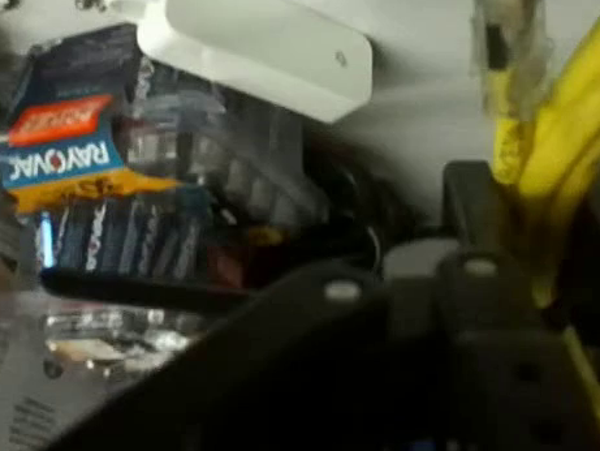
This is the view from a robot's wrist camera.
Q1. Is pixel [106, 167] further away from the camera than pixel [327, 283]?
A1. Yes

Q2. In this picture, how far from the camera is pixel [557, 125]? (Unit: centimetres)
A2. 14.6 cm

Q3. Quick one: pixel [449, 349] or pixel [100, 84], which is farther out from the camera?
A3. Pixel [100, 84]

Q4. Report the depth value at pixel [59, 149]. (Unit: centimetres)
A4. 28.1 cm

Q5. Give the depth of pixel [496, 349] relative to the camera. (Unit: centimetres)
A5. 10.0 cm

Q6. Tell me the distance between pixel [327, 283] and pixel [449, 349]. (Unit: centimetres)
A6. 2.1 cm

